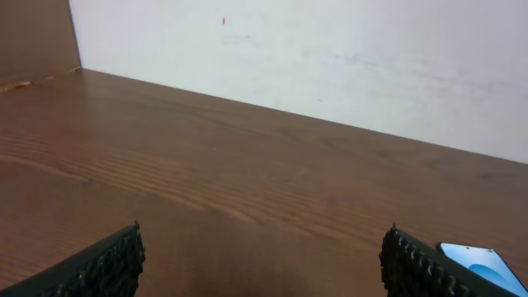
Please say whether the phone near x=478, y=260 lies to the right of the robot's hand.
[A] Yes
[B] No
A
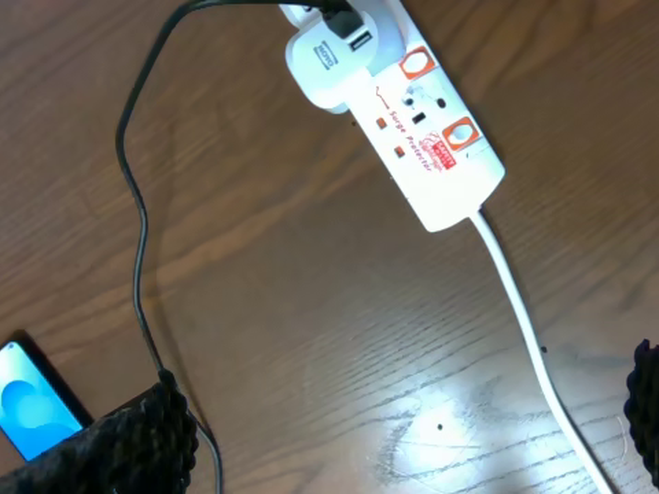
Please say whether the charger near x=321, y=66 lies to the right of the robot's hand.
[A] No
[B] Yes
A
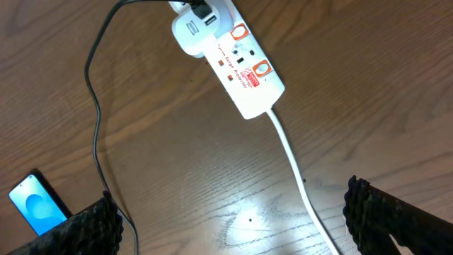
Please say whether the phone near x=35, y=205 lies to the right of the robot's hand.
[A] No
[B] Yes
A
